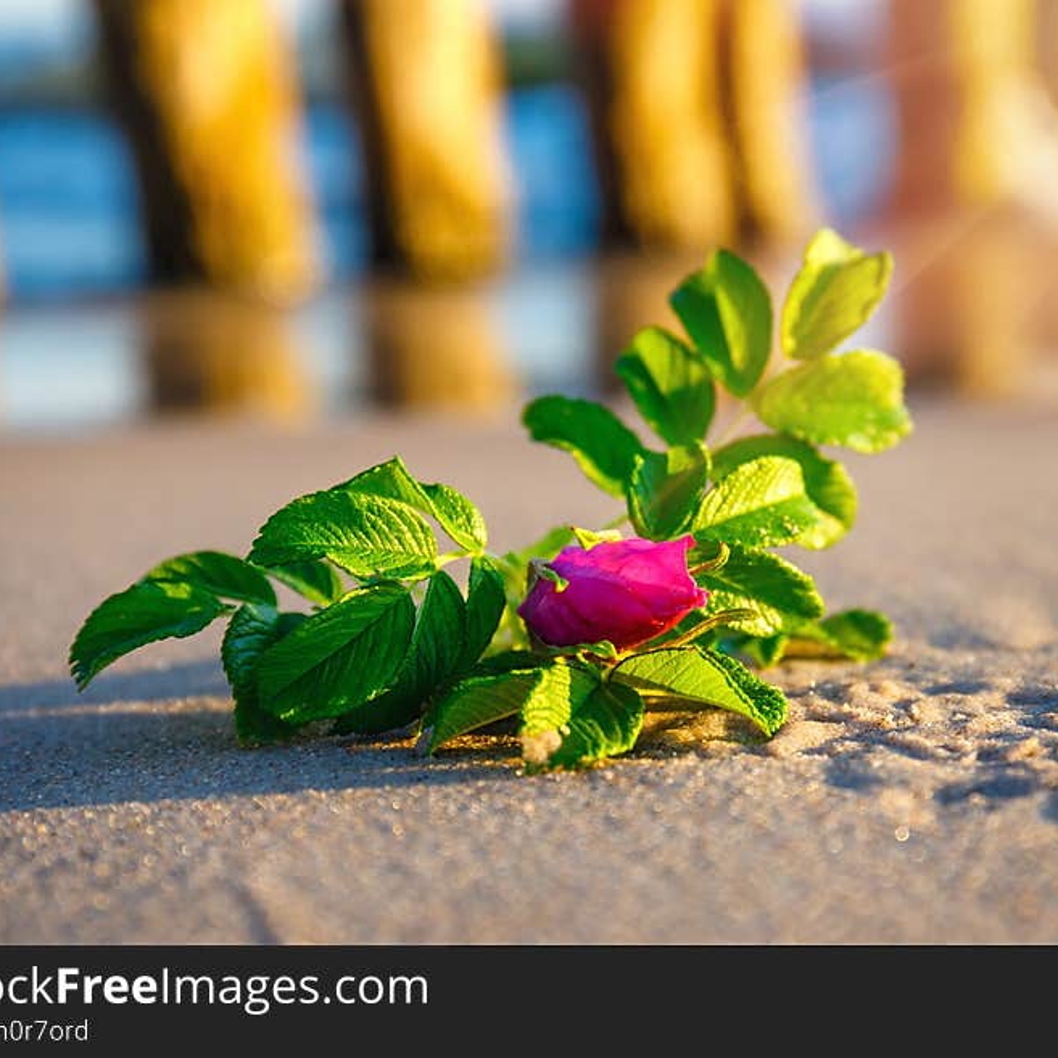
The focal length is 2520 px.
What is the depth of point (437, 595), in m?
0.523
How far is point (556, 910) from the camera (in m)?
0.475
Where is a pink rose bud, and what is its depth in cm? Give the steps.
Location: (614, 593)
Edges: (517, 612), (691, 577)
Apparent size = √((691 − 517)² + (612 − 577)²) = 177 px
Physical size ≈ 3.6 cm
Distance = focal length × physical size / apparent size = 2520 × 3.6 / 177 = 51.3 cm
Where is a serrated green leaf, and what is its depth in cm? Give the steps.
Location: (348, 535)
Edges: (261, 529), (437, 541)
Apparent size = √((437 − 261)² + (541 − 529)²) = 176 px
Physical size ≈ 3.6 cm
Distance = focal length × physical size / apparent size = 2520 × 3.6 / 176 = 51.5 cm
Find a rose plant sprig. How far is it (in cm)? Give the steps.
Location: (572, 585)
Edges: (82, 681), (900, 411)
Apparent size = √((900 − 82)² + (681 − 411)²) = 861 px
Physical size ≈ 18.1 cm
Distance = focal length × physical size / apparent size = 2520 × 18.1 / 861 = 53.0 cm
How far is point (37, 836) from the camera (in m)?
0.504
